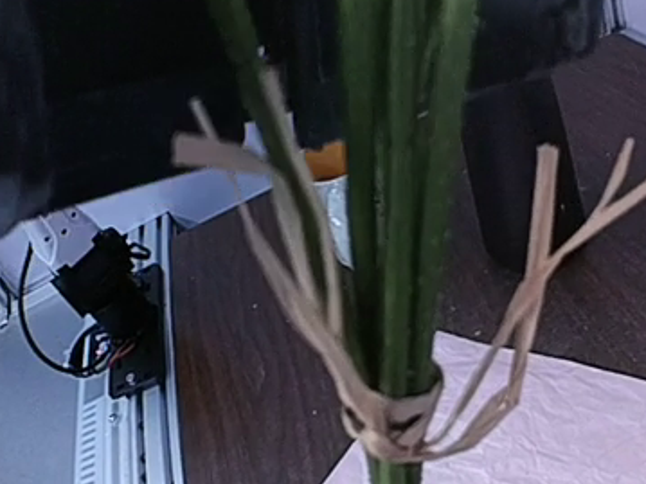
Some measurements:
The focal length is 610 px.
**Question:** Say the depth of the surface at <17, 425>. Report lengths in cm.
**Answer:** It's about 64.9 cm away.

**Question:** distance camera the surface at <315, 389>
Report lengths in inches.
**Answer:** The camera is 20.9 in from the surface at <315, 389>.

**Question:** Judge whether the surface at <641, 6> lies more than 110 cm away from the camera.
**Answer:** nope

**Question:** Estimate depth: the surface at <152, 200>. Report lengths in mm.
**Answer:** Depth: 855 mm.

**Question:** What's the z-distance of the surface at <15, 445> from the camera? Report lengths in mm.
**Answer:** Looks like 626 mm.

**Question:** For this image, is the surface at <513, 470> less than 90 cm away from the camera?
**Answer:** yep

